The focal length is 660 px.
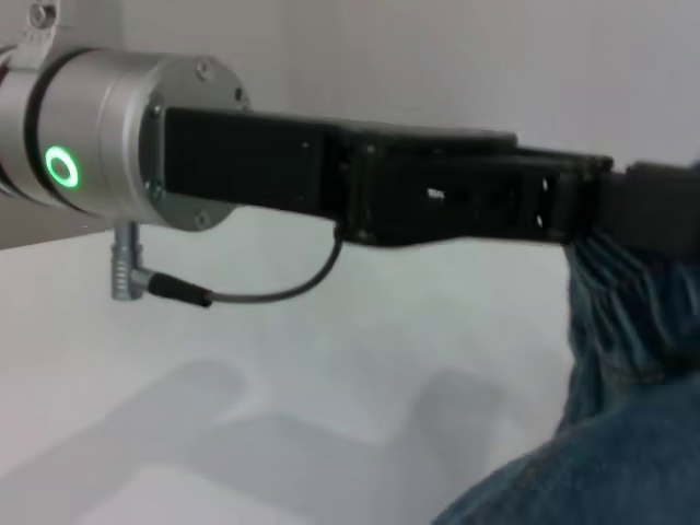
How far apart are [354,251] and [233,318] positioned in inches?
5.07

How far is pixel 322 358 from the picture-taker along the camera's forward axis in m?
0.471

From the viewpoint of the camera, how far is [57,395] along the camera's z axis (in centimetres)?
45.1

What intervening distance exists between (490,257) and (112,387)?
1.031 ft

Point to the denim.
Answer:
(613, 438)

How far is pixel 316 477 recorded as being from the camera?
1.274ft

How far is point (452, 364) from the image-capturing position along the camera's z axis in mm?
461

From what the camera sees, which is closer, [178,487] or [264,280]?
[178,487]

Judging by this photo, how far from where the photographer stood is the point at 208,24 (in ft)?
2.577

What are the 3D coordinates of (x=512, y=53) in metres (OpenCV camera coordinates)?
(0.134, -0.183, 0.579)

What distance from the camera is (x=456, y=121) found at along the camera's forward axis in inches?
26.75

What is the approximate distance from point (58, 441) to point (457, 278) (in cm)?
31.2

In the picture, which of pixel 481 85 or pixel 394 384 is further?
pixel 481 85

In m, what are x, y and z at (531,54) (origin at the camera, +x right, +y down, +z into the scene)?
(0.145, -0.176, 0.560)

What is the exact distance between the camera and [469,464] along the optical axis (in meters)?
0.391

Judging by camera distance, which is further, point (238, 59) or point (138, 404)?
point (238, 59)

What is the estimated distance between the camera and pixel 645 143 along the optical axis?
0.498 metres

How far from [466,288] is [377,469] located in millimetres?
188
